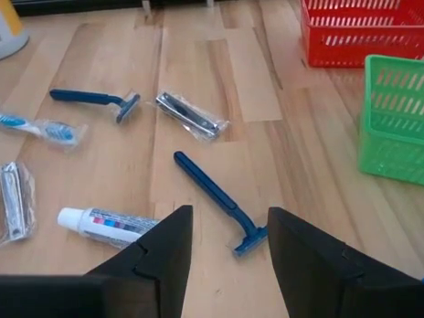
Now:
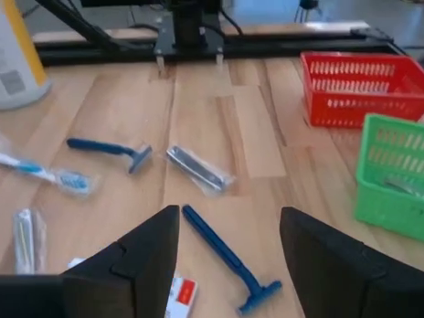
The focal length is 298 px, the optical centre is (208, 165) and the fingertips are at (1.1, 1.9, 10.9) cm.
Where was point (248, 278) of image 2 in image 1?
[243, 220]
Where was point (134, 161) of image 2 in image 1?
[122, 110]
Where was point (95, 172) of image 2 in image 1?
[81, 122]
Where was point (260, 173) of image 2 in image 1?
[255, 117]
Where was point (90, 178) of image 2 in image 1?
[76, 129]
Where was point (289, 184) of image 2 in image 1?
[286, 127]
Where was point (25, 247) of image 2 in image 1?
[12, 199]
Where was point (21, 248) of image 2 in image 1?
[8, 200]
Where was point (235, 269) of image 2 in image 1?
[229, 211]
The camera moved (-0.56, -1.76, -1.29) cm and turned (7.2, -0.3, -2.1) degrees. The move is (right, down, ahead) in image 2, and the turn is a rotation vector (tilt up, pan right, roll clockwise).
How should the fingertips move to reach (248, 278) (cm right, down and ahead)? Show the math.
In image 1: (243, 220)
Lens distortion: small
Corrected for the turn = (243, 220) rotated by (-7.2, 0.3, 2.1) degrees = (243, 261)
Shift in y = 261 − 278 = -17 px
Pixels from centre = 261 − 165 = 96 px
Depth = (focal length × move down − pixels from centre × move ahead) / shift = (298 × (-1.76) − 96 × (-1.29)) / (-17) = (-524.48 − (-123.84)) / (-17) = -400.64 / (-17) = 23.6 cm
Right of the camera = (x − centre x) × depth / focal length = (248 − 208) × 23.6 / 298 = 3.2 cm
Down from the camera = (y − centre y) × depth / focal length = (278 − 165) × 23.6 / 298 = 8.9 cm
From the fingertips = (right, down, depth) − fingertips = (3.2, 8.9, 23.6) − (1.1, 1.9, 10.9) = (2.1, 7.0, 12.7) cm
If I closed now, would that point be between the fingertips? no
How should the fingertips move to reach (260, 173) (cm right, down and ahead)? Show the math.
In image 1: (255, 117)
Lens distortion: small
Corrected for the turn = (255, 117) rotated by (-7.2, 0.3, 2.1) degrees = (257, 157)
Shift in y = 157 − 173 = -16 px
Pixels from centre = 157 − 165 = -8 px
Depth = (focal length × move down − pixels from centre × move ahead) / shift = (298 × (-1.76) − (-8) × (-1.29)) / (-16) = (-524.48 − 10.32) / (-16) = -534.8 / (-16) = 33.4 cm
Right of the camera = (x − centre x) × depth / focal length = (260 − 208) × 33.4 / 298 = 5.8 cm
Down from the camera = (y − centre y) × depth / focal length = (173 − 165) × 33.4 / 298 = 0.9 cm
From the fingertips = (right, down, depth) − fingertips = (5.8, 0.9, 33.4) − (1.1, 1.9, 10.9) = (4.7, -1.0, 22.5) cm
If I closed now, would that point be between the fingertips? no
